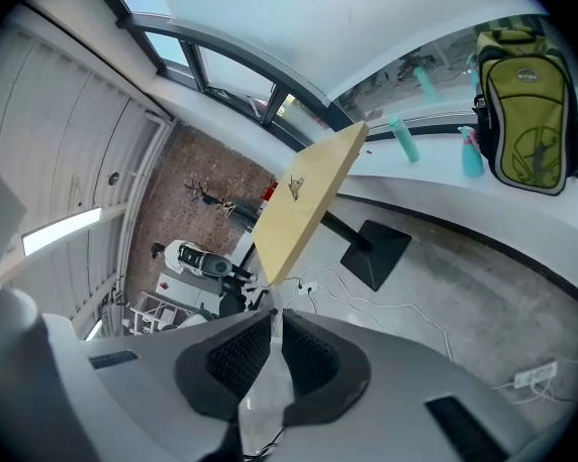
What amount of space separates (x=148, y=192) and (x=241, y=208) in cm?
202.8

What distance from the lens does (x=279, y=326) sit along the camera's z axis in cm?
141.0

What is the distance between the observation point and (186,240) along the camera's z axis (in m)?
2.930

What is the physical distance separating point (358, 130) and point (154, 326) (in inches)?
192.77

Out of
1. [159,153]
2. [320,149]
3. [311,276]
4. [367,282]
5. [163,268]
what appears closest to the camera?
[320,149]

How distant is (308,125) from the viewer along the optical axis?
161.0 cm

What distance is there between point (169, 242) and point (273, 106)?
330.1cm

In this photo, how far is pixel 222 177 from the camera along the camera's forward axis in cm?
277.5

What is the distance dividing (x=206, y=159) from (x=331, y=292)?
3038mm

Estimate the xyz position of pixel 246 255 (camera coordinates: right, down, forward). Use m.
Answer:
(-0.969, 0.562, 3.346)

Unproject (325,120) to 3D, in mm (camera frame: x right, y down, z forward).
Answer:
(274, -796, 963)

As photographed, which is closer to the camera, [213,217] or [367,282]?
[367,282]

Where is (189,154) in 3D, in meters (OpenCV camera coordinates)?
(-1.887, -1.490, 2.432)

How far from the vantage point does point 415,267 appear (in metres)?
0.737

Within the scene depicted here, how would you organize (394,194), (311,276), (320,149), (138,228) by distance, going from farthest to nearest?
(138,228) > (311,276) > (394,194) > (320,149)

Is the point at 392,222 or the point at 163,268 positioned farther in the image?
the point at 163,268

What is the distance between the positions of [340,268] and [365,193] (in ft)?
2.040

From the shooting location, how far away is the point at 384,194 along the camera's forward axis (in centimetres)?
90.0

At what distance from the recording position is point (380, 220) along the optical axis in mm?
1080

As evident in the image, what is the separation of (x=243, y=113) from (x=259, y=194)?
169.6 centimetres

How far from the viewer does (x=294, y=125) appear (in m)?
1.733

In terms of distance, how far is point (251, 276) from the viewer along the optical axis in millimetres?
2639

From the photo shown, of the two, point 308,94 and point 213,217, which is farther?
point 213,217
